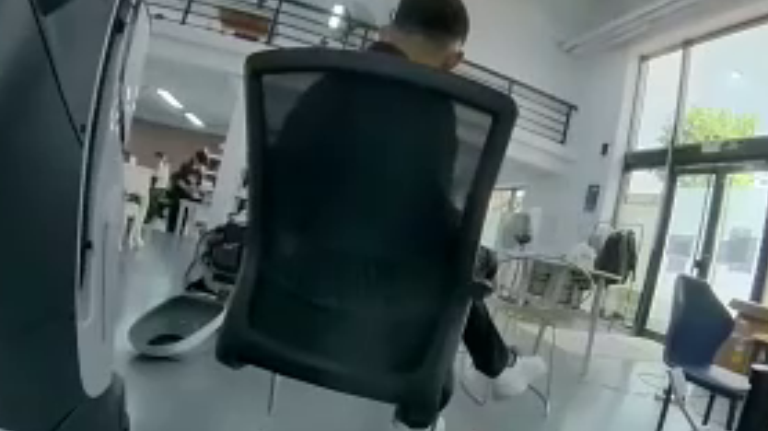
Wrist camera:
Input: Find the true width of the black office chair. (Unit: cm)
Output: ~44.2 centimetres.
Input: Report the depth value at the black office chair. (Unit: cm)
Output: ~76.9 centimetres.
